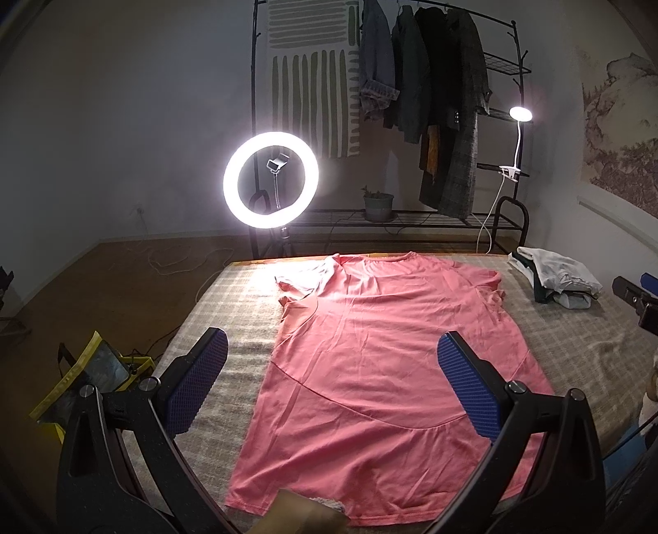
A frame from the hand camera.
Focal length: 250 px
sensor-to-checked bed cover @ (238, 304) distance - 52 cm.
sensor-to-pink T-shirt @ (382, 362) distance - 35 cm.
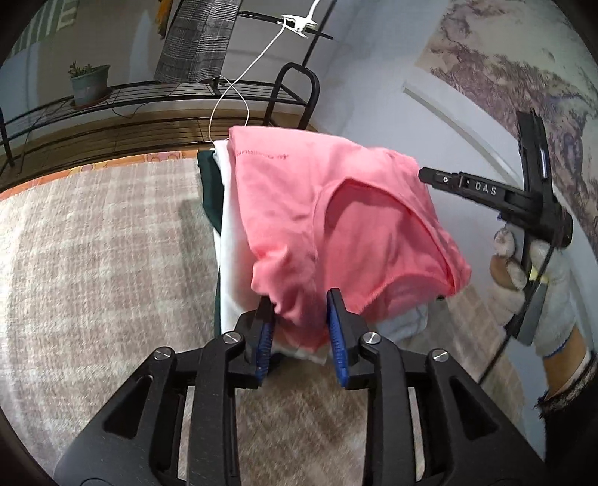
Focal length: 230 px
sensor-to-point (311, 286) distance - 10 cm.
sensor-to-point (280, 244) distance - 10 cm.
